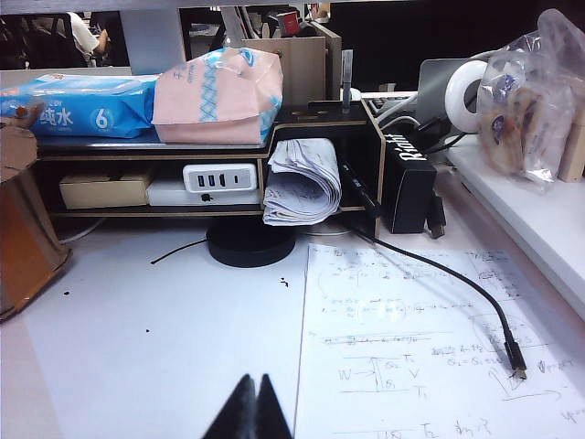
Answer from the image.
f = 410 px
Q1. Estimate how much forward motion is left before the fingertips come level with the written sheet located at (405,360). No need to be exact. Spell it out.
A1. six inches

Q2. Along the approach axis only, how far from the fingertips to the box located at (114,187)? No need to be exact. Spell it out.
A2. thirteen inches

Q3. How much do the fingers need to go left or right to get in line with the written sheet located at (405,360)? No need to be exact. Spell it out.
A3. right three inches

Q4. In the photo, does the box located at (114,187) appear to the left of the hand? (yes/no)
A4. yes

